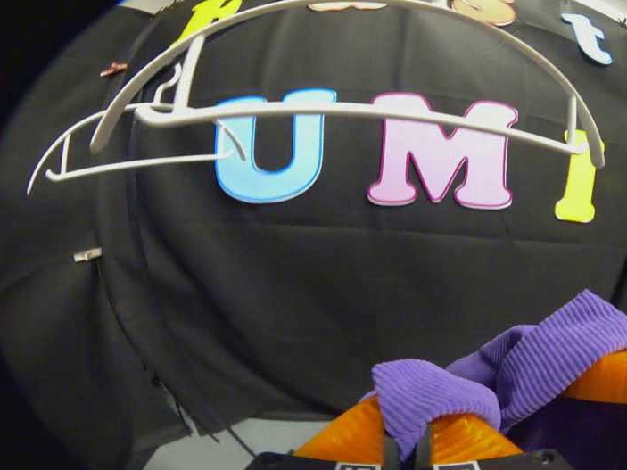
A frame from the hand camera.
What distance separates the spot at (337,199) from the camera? Roughly 63.1 centimetres from the viewpoint.
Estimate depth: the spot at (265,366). 82.7 centimetres, roughly.
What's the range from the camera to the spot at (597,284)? Depth: 50.2 centimetres.
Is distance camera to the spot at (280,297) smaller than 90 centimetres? yep
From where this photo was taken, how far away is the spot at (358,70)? 54.7 centimetres from the camera.
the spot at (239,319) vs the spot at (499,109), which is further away My answer is the spot at (239,319).
